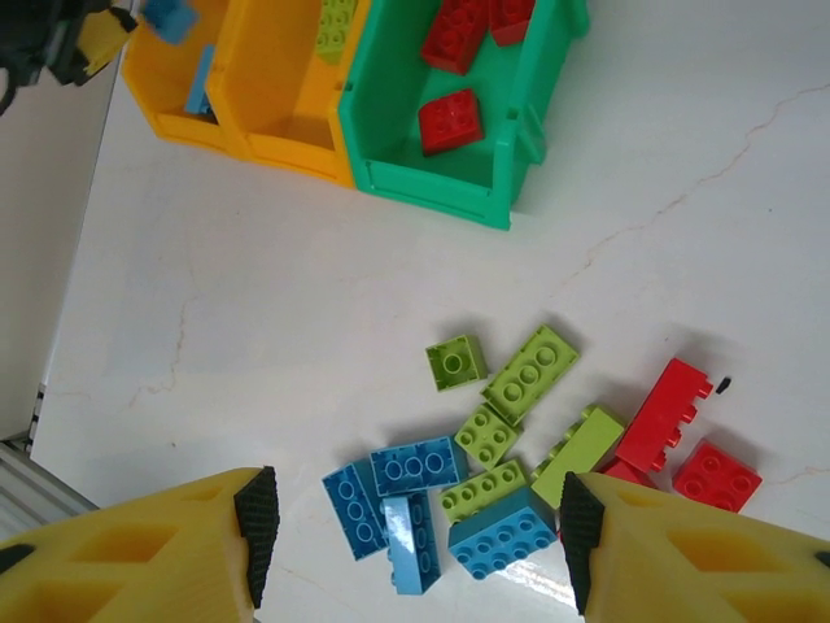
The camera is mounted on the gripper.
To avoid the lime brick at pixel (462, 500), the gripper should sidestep left.
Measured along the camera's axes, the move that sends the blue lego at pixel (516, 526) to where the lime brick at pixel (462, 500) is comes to 0.030 m left, 0.005 m up and 0.031 m forward.
